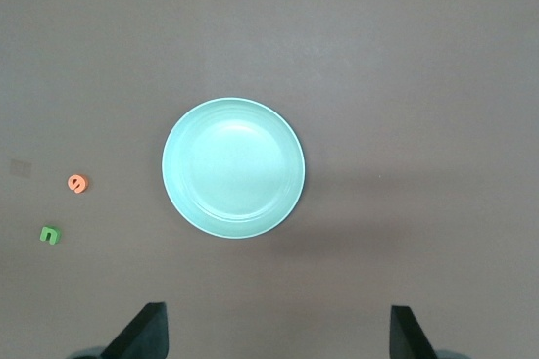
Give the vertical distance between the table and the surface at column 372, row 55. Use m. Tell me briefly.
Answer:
It's 0.000 metres up.
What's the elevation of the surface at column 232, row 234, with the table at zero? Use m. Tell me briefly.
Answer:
Its height is 0.020 metres.
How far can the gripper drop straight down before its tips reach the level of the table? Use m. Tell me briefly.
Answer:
I'd estimate 0.392 metres.
